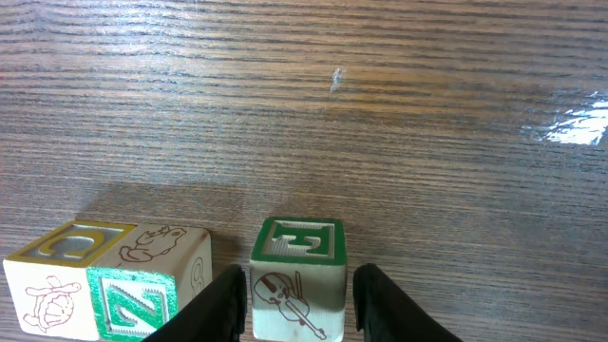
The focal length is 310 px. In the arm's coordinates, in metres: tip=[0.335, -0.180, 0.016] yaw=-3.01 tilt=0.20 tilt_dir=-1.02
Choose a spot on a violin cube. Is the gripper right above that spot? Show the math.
Violin cube: pixel (298, 255)
Going straight down, the gripper lands at: (302, 280)
Offset right in the image ≈ -0.002 m
Offset up in the image ≈ 0.010 m
Image right, in the arm's axes = (cos(yaw), sin(yaw)) = (cos(-3.01), sin(-3.01)) = (-0.991, -0.131)
Image up, in the arm's axes = (-sin(yaw), cos(yaw)) = (0.131, -0.991)
Move = offset right * image right + offset up * image up = -0.002 * (-0.991, -0.131) + 0.010 * (0.131, -0.991) = (0.003, -0.010) m
Goal = tip + move = (0.335, -0.180) + (0.003, -0.010) = (0.338, -0.190) m
Length of the move = sqrt(0.003^2 + (-0.010)^2) = 0.010 m
Lined up (within 0.02 m)? 0.010 < 0.02, so yes
